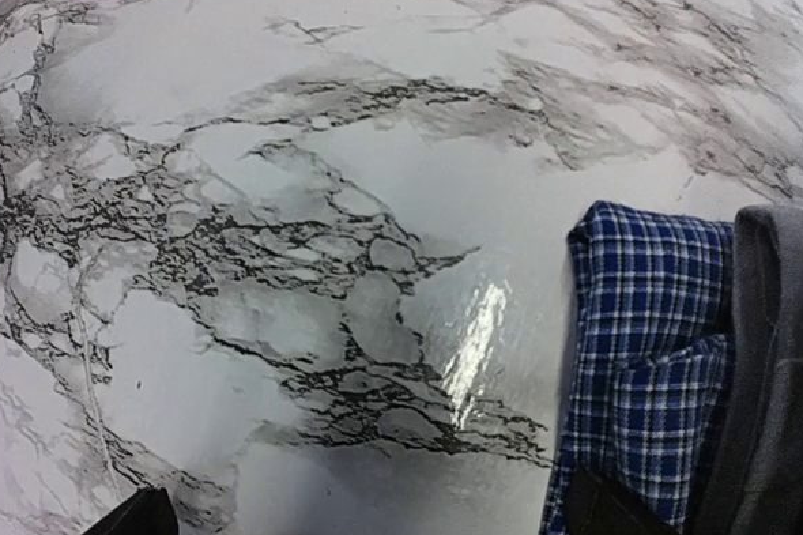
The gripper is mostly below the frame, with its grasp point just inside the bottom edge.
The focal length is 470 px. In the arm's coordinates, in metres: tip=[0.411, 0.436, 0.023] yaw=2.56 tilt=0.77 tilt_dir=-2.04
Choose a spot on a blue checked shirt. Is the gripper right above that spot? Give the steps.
Blue checked shirt: at (653, 361)
Where the gripper would land: (373, 511)
Gap right in the picture ~ 0.059 m
Gap up in the picture ~ 0.029 m
Picture right, in the arm's axes = (cos(yaw), sin(yaw)) = (cos(2.56), sin(2.56)) = (-0.836, 0.549)
Picture up, in the arm's axes = (-sin(yaw), cos(yaw)) = (-0.549, -0.836)
Move = gap right * picture right + gap up * picture up = 0.059 * (-0.836, 0.549) + 0.029 * (-0.549, -0.836) = (-0.065, 0.008) m
New position = tip + move = (0.411, 0.436) + (-0.065, 0.008) = (0.346, 0.444) m
Length of the move = sqrt((-0.065)**2 + 0.008**2) = 0.065 m
Lined up (within 0.02 m)? 0.065 >= 0.02, so no
